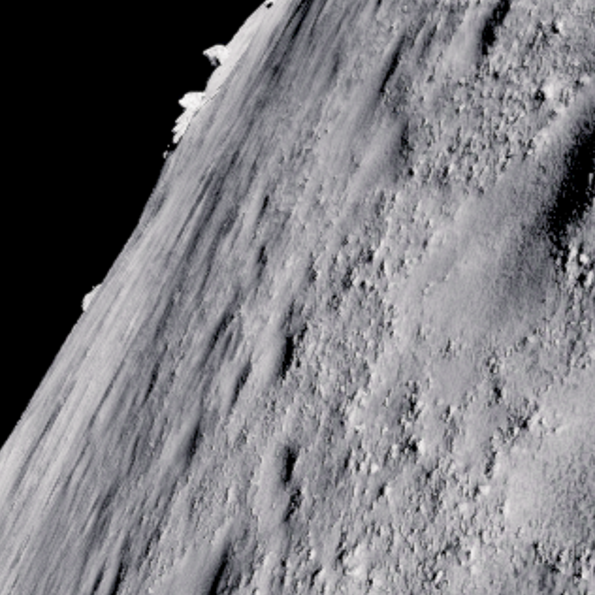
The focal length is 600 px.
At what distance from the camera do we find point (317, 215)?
7.08 meters

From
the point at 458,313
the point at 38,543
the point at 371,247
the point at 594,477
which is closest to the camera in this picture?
the point at 594,477

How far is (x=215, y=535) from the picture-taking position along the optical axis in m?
5.43

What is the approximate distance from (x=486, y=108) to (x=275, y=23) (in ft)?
89.1

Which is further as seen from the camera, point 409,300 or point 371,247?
point 371,247

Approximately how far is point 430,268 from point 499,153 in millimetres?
871

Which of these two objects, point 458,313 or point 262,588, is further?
point 262,588

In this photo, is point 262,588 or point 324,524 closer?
point 324,524

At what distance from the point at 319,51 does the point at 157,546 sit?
8997mm

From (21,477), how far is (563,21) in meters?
28.3

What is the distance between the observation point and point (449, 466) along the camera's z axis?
330cm

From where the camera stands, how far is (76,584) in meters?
9.15

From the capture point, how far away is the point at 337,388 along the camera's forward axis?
15.6 feet

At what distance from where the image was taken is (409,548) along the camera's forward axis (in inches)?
128

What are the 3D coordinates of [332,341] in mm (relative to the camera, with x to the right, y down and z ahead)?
(274, 393, 5217)

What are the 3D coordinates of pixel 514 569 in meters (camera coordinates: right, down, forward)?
(0.92, 1.18, 2.66)

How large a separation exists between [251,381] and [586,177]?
394 cm

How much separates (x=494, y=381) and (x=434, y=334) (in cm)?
73

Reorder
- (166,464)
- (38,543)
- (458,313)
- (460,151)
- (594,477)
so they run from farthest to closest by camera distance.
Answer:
(38,543)
(166,464)
(460,151)
(458,313)
(594,477)

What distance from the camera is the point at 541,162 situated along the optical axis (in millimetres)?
3874

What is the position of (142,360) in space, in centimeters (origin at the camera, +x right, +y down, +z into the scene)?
(-355, 145, 1326)

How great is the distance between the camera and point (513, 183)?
13.2 feet

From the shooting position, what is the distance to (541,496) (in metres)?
2.73
